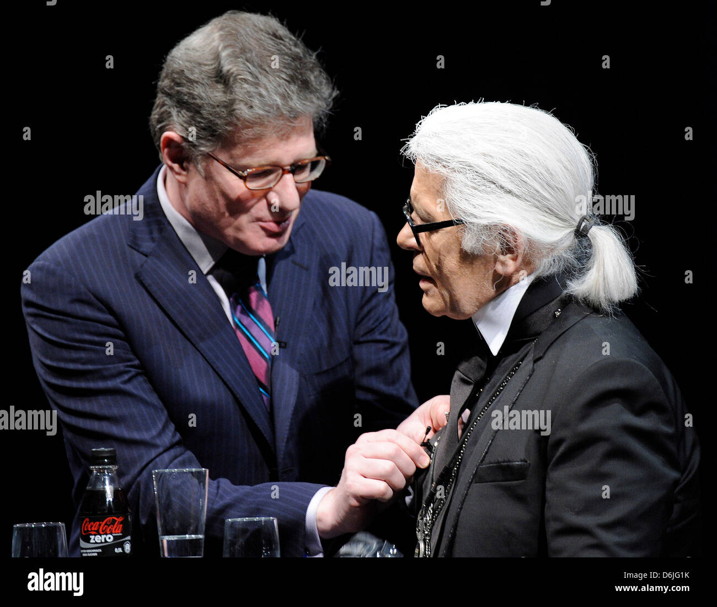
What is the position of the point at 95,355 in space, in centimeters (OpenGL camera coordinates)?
(-86, -17, -266)

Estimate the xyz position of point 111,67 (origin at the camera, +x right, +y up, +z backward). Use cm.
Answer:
(-96, 92, -317)

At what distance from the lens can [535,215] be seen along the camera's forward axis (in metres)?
2.01

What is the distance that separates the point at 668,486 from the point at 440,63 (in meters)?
1.96

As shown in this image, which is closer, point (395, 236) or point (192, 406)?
point (192, 406)

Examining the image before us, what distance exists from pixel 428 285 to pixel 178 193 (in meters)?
1.06

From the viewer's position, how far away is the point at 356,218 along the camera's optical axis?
10.6ft

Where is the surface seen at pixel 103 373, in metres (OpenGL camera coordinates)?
(-0.82, -0.23, -2.64)

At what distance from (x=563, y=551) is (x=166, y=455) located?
4.27 feet

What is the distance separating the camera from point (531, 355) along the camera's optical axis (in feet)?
6.72

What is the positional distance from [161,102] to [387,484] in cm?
156

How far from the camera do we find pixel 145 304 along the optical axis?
2.73m

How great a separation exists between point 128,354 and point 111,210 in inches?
22.0

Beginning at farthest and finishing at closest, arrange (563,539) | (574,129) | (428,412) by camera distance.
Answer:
(574,129) → (428,412) → (563,539)

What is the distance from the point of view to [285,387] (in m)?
2.82

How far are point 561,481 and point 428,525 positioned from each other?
47 centimetres

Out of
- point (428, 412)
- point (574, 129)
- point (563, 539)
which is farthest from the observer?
point (574, 129)

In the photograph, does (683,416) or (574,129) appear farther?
(574,129)

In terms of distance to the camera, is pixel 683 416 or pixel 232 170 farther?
pixel 232 170

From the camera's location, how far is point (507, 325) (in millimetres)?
2139

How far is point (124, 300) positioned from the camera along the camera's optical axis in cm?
271

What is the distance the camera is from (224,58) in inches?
106

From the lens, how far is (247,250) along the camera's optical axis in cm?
278
